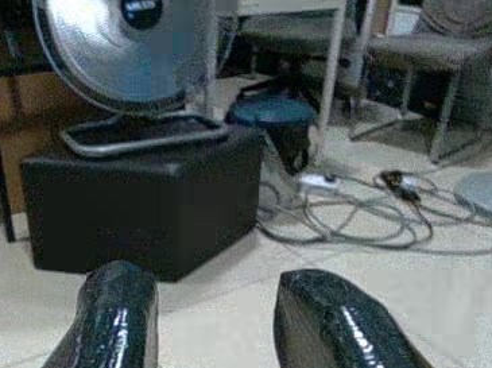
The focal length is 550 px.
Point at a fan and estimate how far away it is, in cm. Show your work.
Position in the image: (135, 2)
Edge pixels: (41, 41), (232, 41)
Apparent size = 232 - 41 = 191 px
Real size ≈ 41.8 cm
Distance = focal length · real size / apparent size = 550 · 41.8 / 191 = 120.4 cm
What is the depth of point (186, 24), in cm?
118.0
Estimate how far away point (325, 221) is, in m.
1.53
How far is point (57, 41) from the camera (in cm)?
114.7
